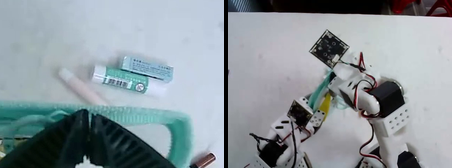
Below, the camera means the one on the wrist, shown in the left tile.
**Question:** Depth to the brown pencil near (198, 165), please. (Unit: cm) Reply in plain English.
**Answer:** I'd estimate 34.9 cm.

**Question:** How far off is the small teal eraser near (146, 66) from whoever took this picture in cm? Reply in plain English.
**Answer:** Estimated at 34.9 cm.

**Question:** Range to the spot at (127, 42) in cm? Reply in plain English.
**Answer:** The camera is 36.4 cm from the spot at (127, 42).

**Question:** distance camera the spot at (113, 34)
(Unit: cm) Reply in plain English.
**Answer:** 36.1 cm from the camera.

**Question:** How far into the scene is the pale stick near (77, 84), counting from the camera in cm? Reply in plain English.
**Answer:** Roughly 34.1 cm from the viewpoint.

